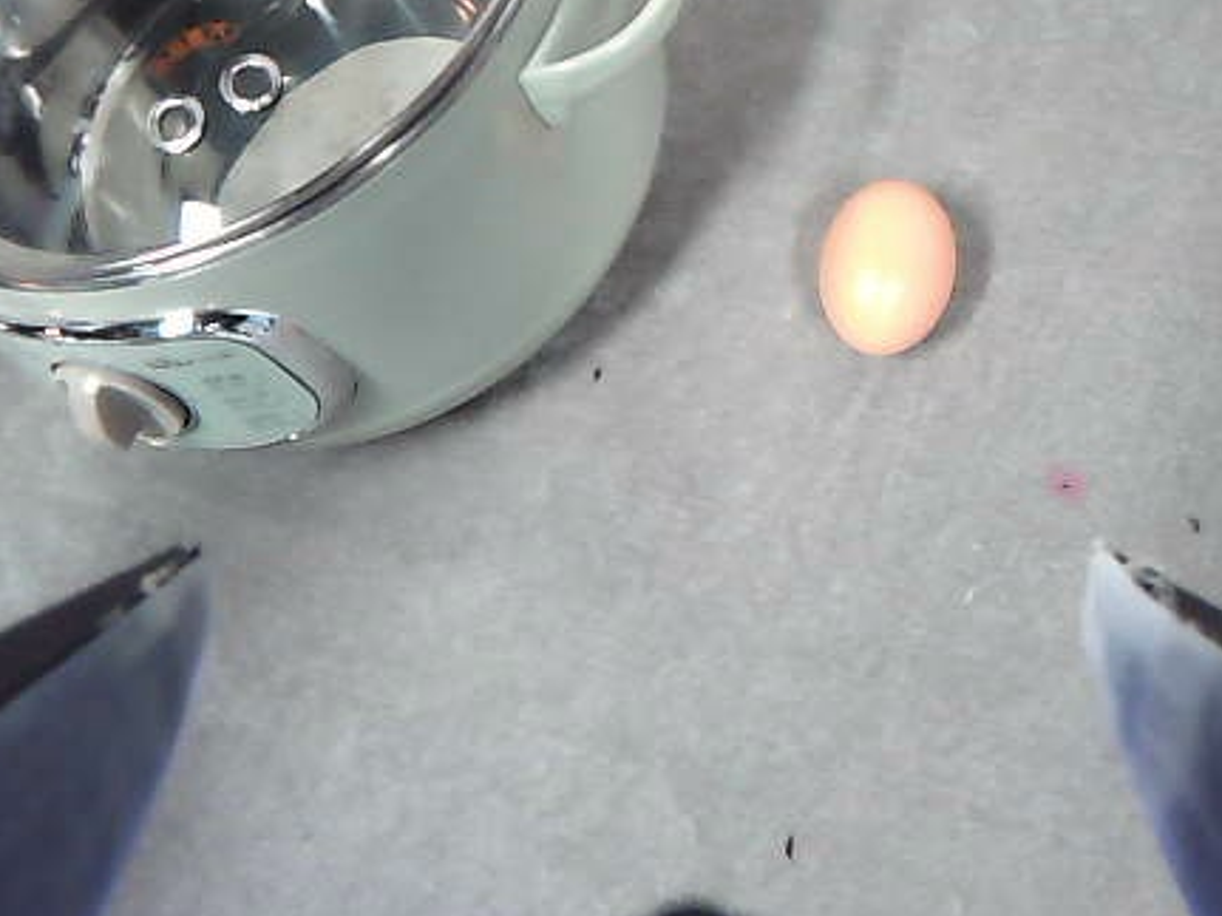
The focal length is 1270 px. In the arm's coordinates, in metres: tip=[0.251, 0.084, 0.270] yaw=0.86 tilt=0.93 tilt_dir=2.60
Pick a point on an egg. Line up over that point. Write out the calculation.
Egg: at (891, 239)
Spot straight below the gripper: (878, 897)
Gap right in the image ≈ 0.022 m
Gap up in the image ≈ 0.181 m
Image right, in the arm's axes = (cos(yaw), sin(yaw)) = (cos(0.86), sin(0.86)) = (0.652, 0.758)
Image up, in the arm's axes = (-sin(yaw), cos(yaw)) = (-0.758, 0.652)
Move = gap right · image right + gap up · image up = 0.022 · (0.652, 0.758) + 0.181 · (-0.758, 0.652) = (-0.123, 0.135) m
Goal = tip + move = (0.251, 0.084) + (-0.123, 0.135) = (0.128, 0.219) m
Length of the move = √((-0.123)² + 0.135²) = 0.183 m
Lined up before moving (within 0.02 m)? 0.183 ≥ 0.02, so no
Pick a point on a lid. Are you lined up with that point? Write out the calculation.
Lid: at (103, 117)
Spot straight below the gripper: (878, 897)
Gap right in the image ≈ -0.243 m
Gap up in the image ≈ 0.245 m
Image right, in the arm's axes = (cos(yaw), sin(yaw)) = (cos(0.86), sin(0.86)) = (0.652, 0.758)
Image up, in the arm's axes = (-sin(yaw), cos(yaw)) = (-0.758, 0.652)
Move = gap right · image right + gap up · image up = -0.243 · (0.652, 0.758) + 0.245 · (-0.758, 0.652) = (-0.344, -0.024) m
Goal = tip + move = (0.251, 0.084) + (-0.344, -0.024) = (-0.093, 0.060) m
Length of the move = √((-0.344)² + (-0.024)²) = 0.345 m
Lined up (within 0.02 m)? 0.345 ≥ 0.02, so no
